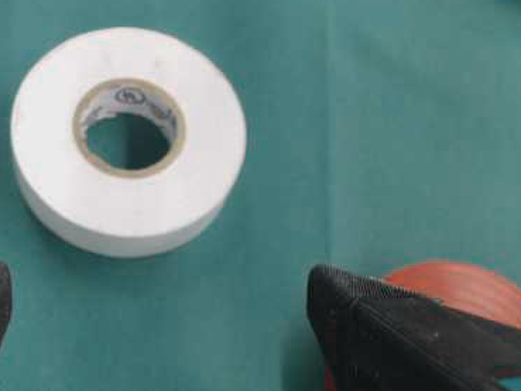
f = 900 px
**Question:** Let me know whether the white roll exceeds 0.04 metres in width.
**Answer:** yes

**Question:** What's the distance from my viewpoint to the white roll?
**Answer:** 0.291 metres

